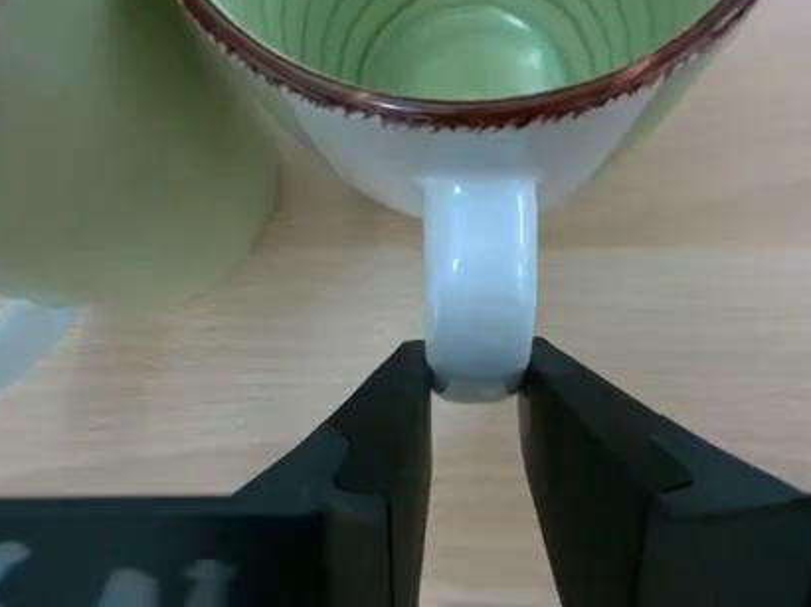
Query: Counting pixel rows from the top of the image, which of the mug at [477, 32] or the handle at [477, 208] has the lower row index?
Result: The mug
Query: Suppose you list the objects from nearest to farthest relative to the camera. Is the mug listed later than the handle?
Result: Yes
